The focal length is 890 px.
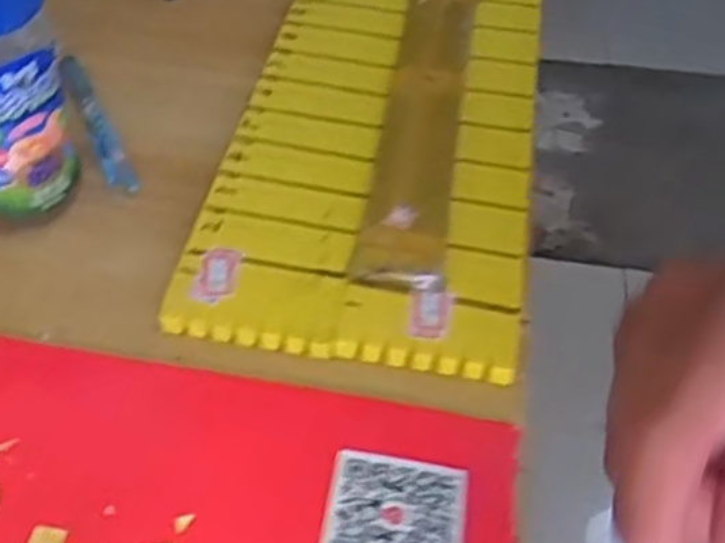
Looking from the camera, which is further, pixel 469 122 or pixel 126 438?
pixel 469 122

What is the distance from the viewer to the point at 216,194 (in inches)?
17.85

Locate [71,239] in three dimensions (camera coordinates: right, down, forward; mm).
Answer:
(-146, -16, 441)

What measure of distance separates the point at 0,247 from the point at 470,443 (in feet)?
0.810

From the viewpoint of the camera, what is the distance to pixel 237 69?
0.556 m

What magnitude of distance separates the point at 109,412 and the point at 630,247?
112.8 centimetres

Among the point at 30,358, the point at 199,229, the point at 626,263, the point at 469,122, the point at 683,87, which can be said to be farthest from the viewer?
the point at 683,87

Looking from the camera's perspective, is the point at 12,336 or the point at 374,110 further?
the point at 374,110

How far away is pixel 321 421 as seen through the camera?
0.373 m

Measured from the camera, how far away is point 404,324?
1.322 ft

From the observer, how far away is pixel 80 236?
442 mm

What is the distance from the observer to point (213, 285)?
1.349ft

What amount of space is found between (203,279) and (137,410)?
7.1 centimetres

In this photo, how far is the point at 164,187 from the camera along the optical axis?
1.558 ft

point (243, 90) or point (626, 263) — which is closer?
point (243, 90)

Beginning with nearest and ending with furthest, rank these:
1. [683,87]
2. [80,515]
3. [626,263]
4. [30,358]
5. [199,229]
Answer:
[80,515] < [30,358] < [199,229] < [626,263] < [683,87]

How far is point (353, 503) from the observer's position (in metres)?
0.348

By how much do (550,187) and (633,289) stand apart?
21.2 cm

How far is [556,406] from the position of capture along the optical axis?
4.298 feet

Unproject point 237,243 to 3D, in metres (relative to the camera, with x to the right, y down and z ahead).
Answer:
(-0.061, -0.014, 0.432)

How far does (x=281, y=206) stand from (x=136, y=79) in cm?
15.3

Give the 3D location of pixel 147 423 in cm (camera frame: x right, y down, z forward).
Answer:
(-9.1, 6.4, 37.2)
